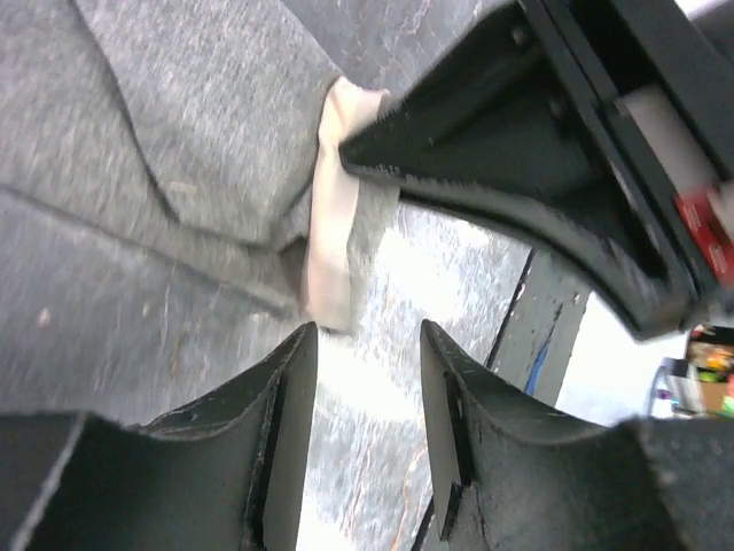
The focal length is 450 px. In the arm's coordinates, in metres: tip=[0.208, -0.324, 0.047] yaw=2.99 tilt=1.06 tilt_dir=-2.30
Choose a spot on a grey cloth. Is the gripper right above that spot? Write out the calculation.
Grey cloth: at (158, 119)
Spot straight below the gripper: (296, 320)
Error right in the picture ≈ -0.053 m
Error up in the picture ≈ 0.067 m
Picture right, in the arm's axes = (cos(yaw), sin(yaw)) = (cos(2.99), sin(2.99)) = (-0.989, 0.151)
Picture up, in the arm's axes = (-sin(yaw), cos(yaw)) = (-0.151, -0.989)
Move = error right × picture right + error up × picture up = -0.053 × (-0.989, 0.151) + 0.067 × (-0.151, -0.989) = (0.042, -0.074) m
New position = tip + move = (0.208, -0.324) + (0.042, -0.074) = (0.250, -0.398) m
Length of the move = √(0.042² + (-0.074)²) = 0.085 m
Lined up (within 0.02 m)? 0.085 ≥ 0.02, so no
